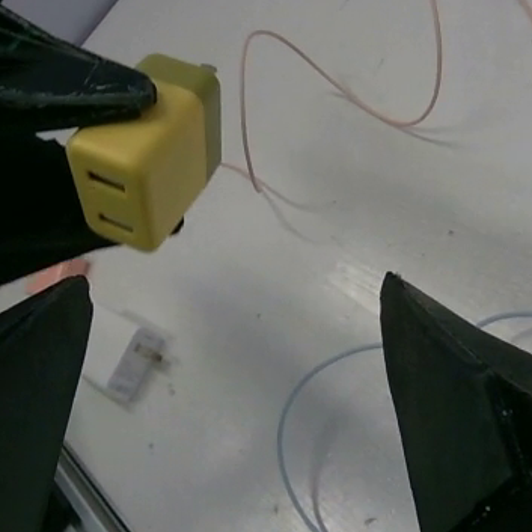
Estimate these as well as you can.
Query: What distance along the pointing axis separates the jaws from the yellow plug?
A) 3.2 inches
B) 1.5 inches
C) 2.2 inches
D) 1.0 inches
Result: D) 1.0 inches
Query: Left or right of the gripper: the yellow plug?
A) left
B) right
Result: A) left
